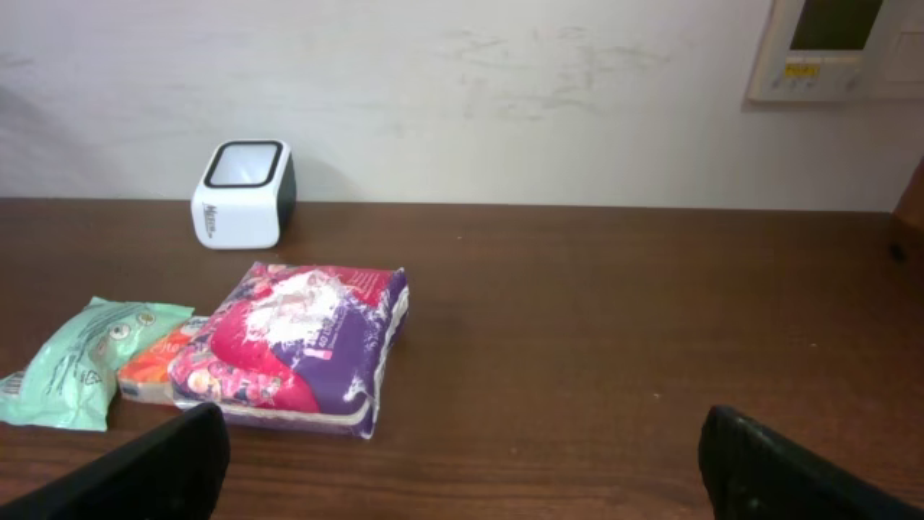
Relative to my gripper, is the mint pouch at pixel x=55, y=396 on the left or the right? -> left
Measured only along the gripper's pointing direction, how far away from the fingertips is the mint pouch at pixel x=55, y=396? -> 5.7 inches
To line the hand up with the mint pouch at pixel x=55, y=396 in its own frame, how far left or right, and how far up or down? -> 9.6 inches to the left and 4.7 inches down
